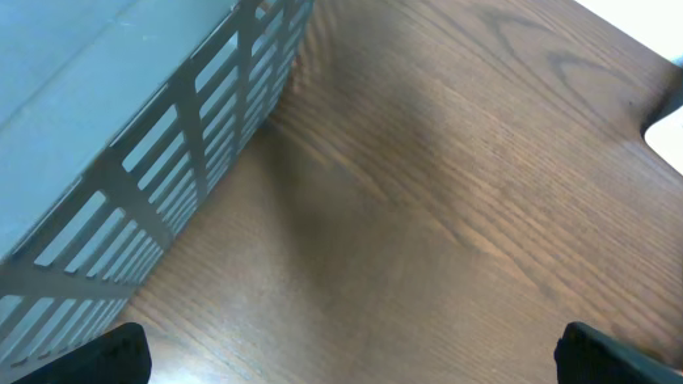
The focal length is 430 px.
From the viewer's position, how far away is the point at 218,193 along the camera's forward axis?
358mm

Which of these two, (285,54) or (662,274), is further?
(662,274)

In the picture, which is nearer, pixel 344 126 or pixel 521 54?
pixel 344 126

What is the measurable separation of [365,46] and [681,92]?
35.8cm

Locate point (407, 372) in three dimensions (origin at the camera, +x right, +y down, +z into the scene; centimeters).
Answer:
(5.4, 14.8, 34.3)

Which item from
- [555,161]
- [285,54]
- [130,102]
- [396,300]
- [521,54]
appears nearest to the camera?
[130,102]

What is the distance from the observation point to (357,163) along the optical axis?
0.390m

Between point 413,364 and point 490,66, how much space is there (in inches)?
12.35

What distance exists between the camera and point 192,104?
160 millimetres

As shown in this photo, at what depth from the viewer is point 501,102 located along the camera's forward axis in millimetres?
442

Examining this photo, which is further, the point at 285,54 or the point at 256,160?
the point at 256,160

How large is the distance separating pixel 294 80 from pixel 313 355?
24.5cm

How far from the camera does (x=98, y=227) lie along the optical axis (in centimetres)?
14.9

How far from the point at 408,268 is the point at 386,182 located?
7.9cm

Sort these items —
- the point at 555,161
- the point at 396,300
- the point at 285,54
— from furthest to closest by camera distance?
the point at 555,161 → the point at 396,300 → the point at 285,54

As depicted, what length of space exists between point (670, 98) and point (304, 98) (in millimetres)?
425

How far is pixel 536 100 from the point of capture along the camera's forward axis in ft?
1.481

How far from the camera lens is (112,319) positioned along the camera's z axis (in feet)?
0.957

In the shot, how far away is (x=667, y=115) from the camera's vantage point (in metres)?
0.436

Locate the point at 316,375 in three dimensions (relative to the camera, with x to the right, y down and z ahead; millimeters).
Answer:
(-19, 143, 331)

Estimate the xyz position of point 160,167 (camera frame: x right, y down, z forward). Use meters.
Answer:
(-0.073, -0.010, 0.173)

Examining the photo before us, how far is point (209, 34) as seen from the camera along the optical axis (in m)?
0.137

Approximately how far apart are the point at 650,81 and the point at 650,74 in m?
0.012
